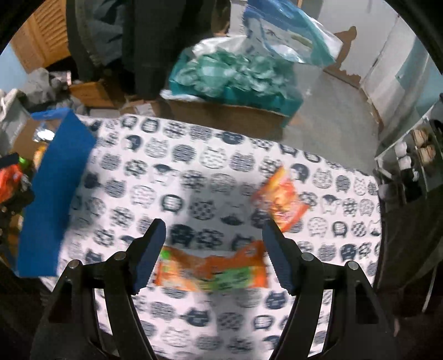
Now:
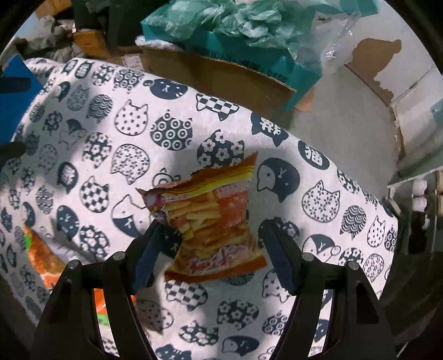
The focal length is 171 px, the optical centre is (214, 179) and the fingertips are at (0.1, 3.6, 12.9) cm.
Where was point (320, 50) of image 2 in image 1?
[301, 88]
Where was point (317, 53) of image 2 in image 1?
[299, 89]
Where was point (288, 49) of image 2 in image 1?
[281, 92]
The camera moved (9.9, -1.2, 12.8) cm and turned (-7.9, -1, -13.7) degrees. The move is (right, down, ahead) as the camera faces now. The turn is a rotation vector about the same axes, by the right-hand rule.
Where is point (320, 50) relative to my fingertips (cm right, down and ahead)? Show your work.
Same point in image 1: (301, 88)
Lens distortion: too large to triangulate
Depth by eye ≈ 14.8 cm
Right of the camera ≈ 14.4 cm
Down from the camera ≈ -17.5 cm
From the fingertips = (right, down, depth) - fingertips = (14.4, -17.5, 14.8) - (0.1, 3.6, 12.9) = (14.3, -21.1, 1.9) cm
Between the fingers? no
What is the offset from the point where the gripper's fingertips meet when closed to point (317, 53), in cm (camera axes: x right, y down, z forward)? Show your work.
Same point in image 1: (299, 89)
Lens distortion: too large to triangulate
Depth by eye ≈ 15.9 cm
Right of the camera ≈ 14.7 cm
Down from the camera ≈ -18.0 cm
From the fingertips = (right, down, depth) - fingertips = (14.7, -18.0, 15.9) - (0.1, 3.6, 12.9) = (14.6, -21.6, 3.0) cm
Between the fingers? no
